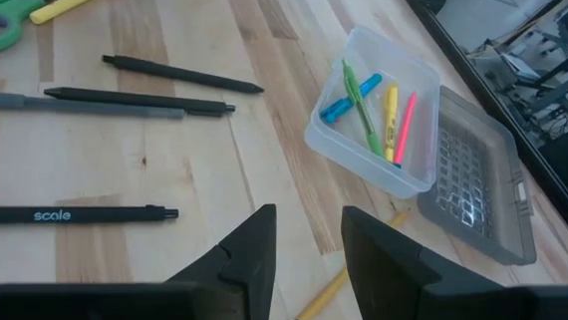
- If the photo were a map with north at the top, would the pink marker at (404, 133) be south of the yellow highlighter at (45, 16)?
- yes
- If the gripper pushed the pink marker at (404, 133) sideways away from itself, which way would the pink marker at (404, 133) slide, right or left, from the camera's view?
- right
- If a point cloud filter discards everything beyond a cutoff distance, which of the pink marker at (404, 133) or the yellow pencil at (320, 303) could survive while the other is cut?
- the yellow pencil
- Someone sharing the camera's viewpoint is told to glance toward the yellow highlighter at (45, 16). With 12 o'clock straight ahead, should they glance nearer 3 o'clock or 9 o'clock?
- 9 o'clock
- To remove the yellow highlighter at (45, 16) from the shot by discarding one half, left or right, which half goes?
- left
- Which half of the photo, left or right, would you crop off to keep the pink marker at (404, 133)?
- left
